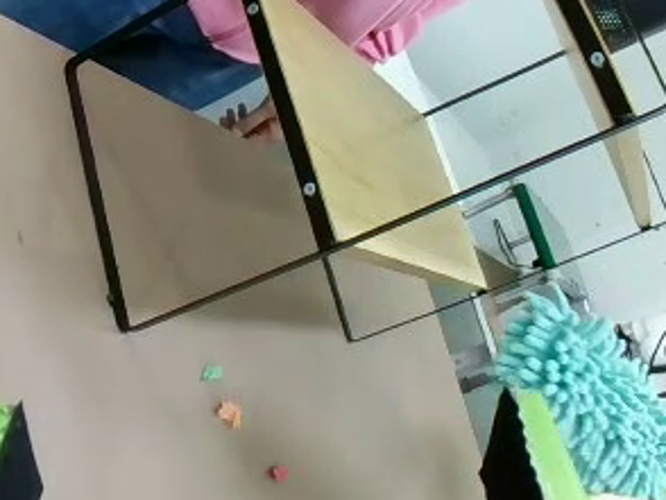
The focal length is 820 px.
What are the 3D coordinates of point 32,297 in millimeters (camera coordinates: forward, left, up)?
(444, 170, -28)

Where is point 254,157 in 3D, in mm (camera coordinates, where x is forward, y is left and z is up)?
(865, 83, 99)

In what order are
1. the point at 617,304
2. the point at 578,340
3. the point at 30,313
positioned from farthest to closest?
1. the point at 617,304
2. the point at 578,340
3. the point at 30,313

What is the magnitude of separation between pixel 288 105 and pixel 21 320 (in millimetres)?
203

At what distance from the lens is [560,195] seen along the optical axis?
13.327ft

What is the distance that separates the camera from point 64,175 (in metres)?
0.525

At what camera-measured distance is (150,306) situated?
556 millimetres

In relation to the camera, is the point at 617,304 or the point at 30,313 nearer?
the point at 30,313

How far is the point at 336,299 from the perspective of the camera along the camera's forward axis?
35.90 inches

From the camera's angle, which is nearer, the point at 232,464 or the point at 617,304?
the point at 232,464

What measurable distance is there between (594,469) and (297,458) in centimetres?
24.2

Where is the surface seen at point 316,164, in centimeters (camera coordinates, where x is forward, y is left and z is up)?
(48.1, 1.0, 5.1)

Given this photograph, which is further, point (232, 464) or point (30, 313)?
point (232, 464)

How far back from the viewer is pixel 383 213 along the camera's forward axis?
544 millimetres

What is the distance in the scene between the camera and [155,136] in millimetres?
668

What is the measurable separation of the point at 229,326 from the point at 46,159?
0.706ft

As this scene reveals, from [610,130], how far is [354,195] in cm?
17.0

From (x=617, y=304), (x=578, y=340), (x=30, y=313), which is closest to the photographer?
(x=30, y=313)

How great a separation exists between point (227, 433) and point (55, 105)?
0.878 ft

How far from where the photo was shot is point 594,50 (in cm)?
41.6

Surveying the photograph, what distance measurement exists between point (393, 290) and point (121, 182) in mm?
602

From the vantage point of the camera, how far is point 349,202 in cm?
49.9

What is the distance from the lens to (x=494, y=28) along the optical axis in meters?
3.247
